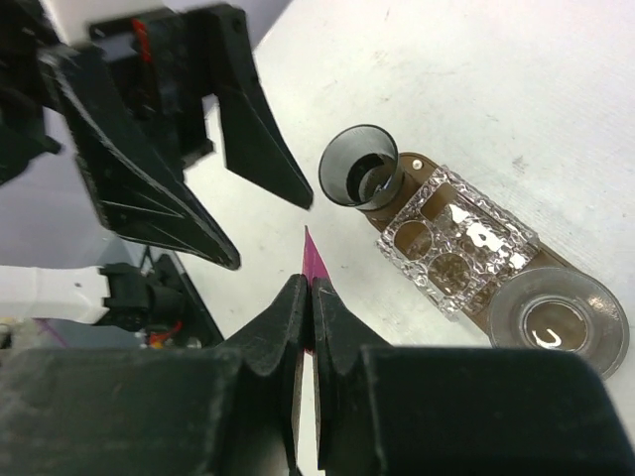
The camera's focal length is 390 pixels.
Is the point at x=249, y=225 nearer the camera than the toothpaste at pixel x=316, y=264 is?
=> no
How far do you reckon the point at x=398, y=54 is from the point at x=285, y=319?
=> roughly 0.522 m
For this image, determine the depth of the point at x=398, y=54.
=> roughly 0.528 m
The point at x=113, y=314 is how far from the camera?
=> roughly 0.533 m
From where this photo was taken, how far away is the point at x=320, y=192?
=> roughly 0.551 m
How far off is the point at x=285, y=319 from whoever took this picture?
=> roughly 0.098 m
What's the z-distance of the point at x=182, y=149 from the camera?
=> roughly 0.254 m
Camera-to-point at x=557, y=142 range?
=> roughly 0.404 m
